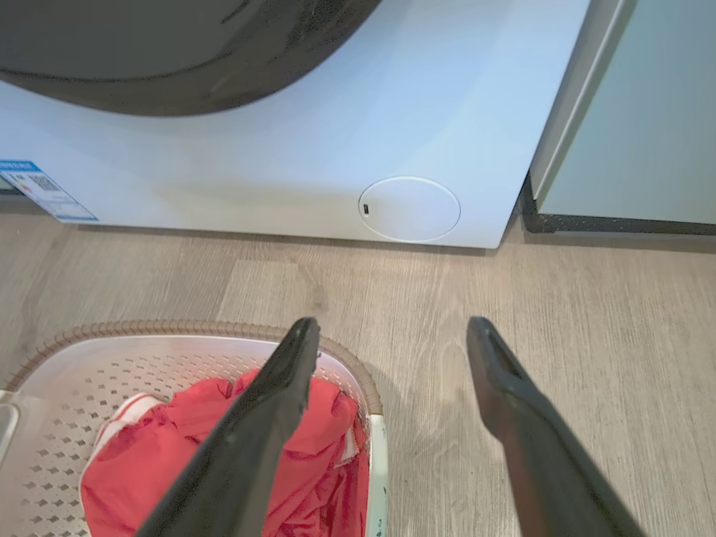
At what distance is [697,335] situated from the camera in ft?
1.290

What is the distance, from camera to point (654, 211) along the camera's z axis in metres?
0.363

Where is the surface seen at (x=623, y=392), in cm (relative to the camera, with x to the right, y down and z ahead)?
(28.7, 13.5, 37.5)

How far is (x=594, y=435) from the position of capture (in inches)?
14.19

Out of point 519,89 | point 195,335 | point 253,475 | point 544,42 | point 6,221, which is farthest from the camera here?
point 6,221

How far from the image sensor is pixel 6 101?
339 millimetres

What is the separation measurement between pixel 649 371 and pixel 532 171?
10.28 inches

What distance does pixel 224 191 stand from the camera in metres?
0.415

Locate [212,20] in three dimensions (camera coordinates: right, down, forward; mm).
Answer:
(-84, -144, 216)

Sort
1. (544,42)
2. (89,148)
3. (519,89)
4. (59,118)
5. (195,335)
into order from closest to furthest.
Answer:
1. (544,42)
2. (519,89)
3. (195,335)
4. (59,118)
5. (89,148)

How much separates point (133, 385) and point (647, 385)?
1.731ft

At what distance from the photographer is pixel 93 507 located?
1.041 ft

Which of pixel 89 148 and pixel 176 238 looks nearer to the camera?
pixel 89 148

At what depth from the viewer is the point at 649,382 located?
0.376m

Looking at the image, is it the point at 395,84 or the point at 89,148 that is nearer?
the point at 395,84

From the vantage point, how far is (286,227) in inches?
18.26

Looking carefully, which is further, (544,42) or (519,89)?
(519,89)

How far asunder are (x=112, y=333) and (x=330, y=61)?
271mm

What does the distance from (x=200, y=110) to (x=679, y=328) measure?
54.1 centimetres

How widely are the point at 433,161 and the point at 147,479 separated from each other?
0.372 m

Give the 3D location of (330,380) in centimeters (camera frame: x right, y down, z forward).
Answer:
(-2.4, 9.6, 31.9)

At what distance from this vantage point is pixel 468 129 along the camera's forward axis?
0.291 meters

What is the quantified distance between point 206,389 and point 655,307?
0.510 meters
